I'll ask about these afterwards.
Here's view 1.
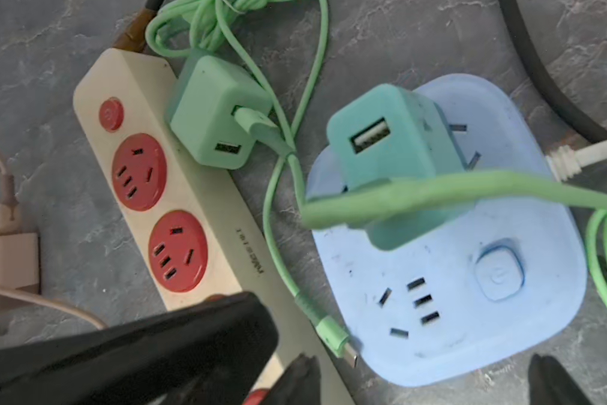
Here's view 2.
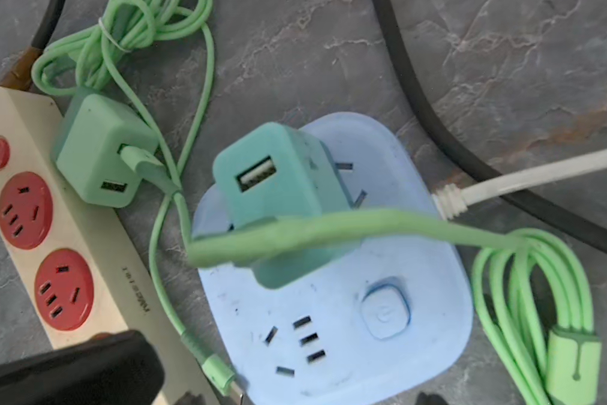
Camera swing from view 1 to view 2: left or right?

right

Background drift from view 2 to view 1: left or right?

right

